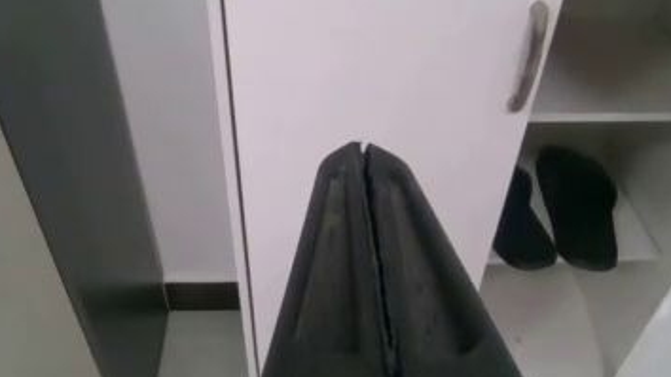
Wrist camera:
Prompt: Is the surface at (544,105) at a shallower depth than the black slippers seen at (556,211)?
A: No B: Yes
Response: B

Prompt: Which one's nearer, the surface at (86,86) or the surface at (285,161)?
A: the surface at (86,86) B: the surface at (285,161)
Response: B

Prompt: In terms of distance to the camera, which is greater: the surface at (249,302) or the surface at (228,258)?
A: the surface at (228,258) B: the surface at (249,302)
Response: A

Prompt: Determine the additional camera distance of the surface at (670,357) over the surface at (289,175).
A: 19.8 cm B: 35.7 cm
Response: A

